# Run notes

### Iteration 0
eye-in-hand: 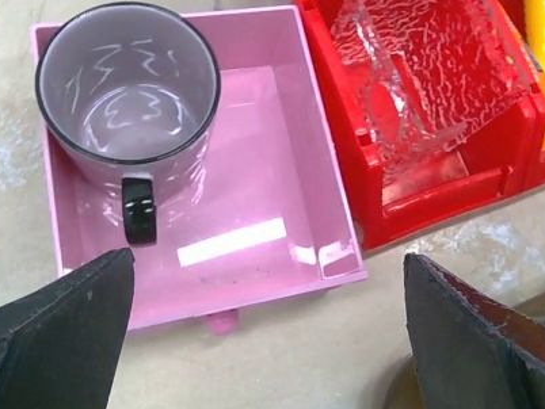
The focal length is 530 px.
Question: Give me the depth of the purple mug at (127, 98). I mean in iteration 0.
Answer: 13.1 in


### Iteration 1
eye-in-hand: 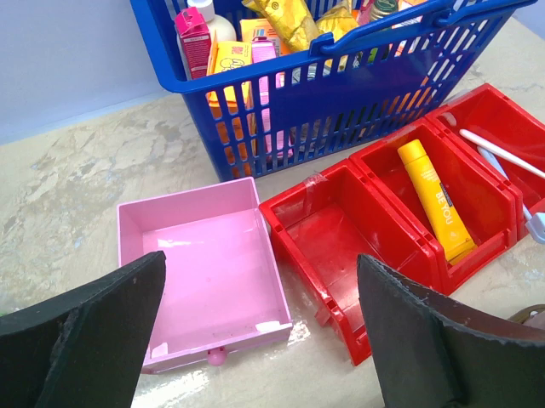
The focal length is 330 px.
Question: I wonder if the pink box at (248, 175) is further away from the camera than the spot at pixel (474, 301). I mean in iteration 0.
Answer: yes

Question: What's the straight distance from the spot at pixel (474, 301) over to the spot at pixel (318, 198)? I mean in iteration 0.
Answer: 8.6 in


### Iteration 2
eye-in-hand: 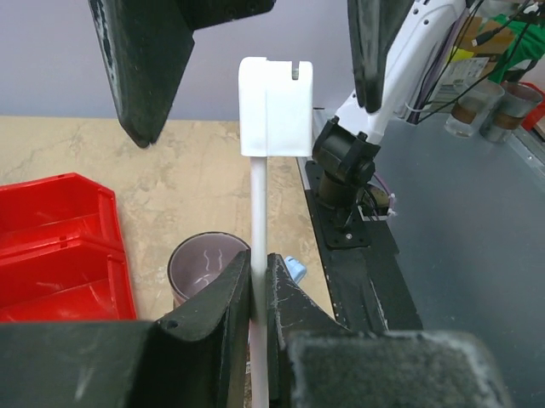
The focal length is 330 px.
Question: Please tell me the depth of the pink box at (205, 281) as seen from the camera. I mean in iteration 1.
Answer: 15.0 in

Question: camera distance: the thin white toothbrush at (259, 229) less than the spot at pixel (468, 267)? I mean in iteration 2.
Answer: yes

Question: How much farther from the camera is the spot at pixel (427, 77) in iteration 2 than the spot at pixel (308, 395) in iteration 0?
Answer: 15.7 in

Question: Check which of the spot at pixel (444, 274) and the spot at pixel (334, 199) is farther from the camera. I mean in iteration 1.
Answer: the spot at pixel (334, 199)

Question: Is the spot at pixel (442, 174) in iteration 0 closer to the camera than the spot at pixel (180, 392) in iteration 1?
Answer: no

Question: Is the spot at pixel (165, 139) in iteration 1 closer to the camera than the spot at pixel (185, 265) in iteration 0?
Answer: no

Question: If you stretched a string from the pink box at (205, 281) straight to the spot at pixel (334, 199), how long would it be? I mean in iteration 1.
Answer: 7.4 in

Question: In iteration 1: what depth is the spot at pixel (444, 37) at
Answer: 13.3 in

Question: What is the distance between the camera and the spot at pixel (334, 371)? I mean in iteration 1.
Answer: 13.4 in

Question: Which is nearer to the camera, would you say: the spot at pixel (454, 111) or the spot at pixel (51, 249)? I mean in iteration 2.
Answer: the spot at pixel (51, 249)

